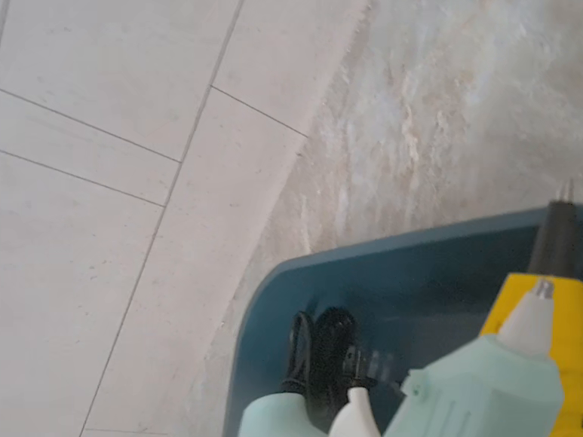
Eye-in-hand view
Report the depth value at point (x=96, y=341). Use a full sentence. The estimated depth of point (x=96, y=341) from the camera is 490mm.
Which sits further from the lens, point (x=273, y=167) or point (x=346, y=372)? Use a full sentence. Of point (x=346, y=372) and point (x=273, y=167), the one with the larger depth is point (x=273, y=167).
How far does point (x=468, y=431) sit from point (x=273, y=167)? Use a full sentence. The distance from point (x=273, y=167) to point (x=468, y=431) is 363mm.
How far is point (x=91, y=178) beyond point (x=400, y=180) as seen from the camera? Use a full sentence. Point (x=91, y=178) is farther from the camera than point (x=400, y=180) by 111mm.
